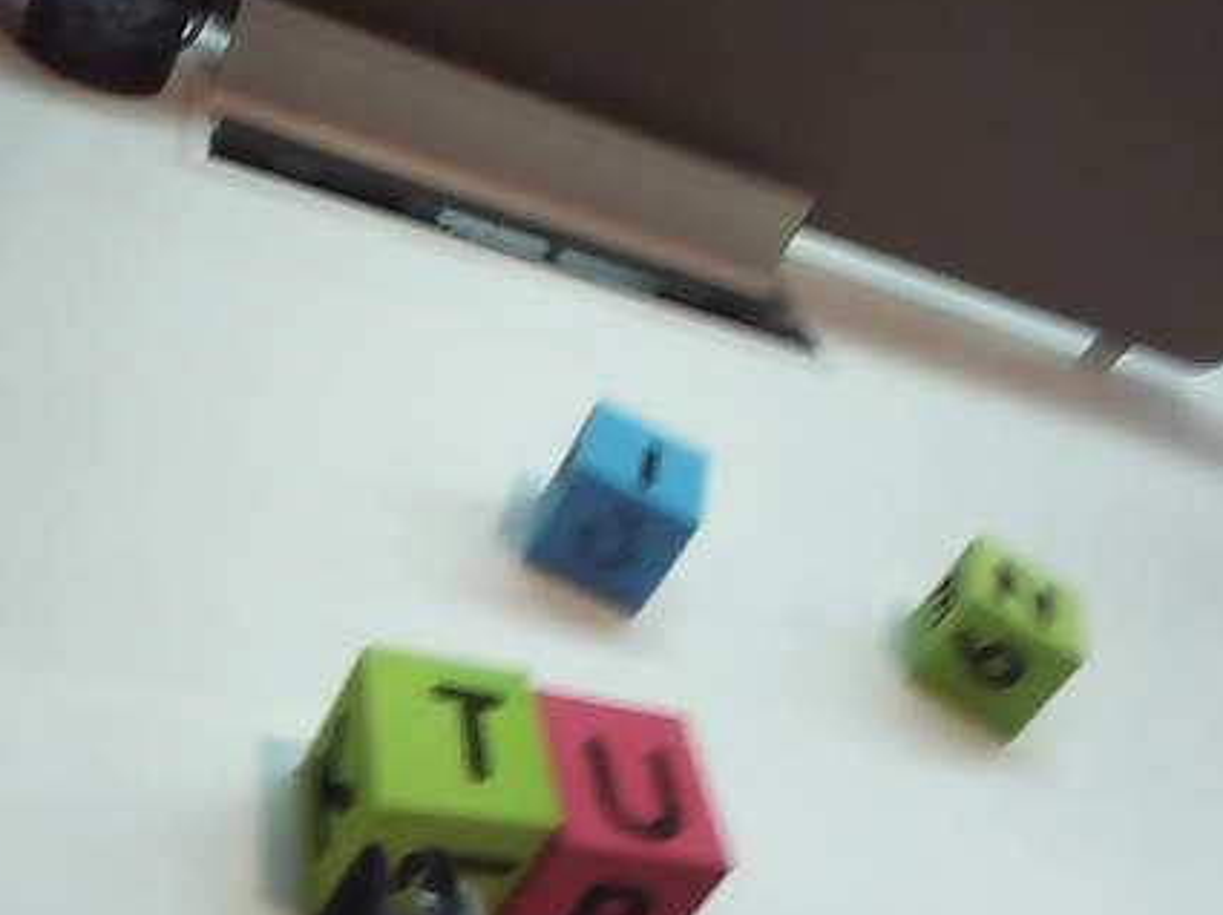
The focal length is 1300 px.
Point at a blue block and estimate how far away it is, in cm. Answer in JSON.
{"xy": [623, 504], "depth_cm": 47.3}
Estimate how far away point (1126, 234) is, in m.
0.92
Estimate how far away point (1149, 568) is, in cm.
73.8
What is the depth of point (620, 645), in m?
0.48
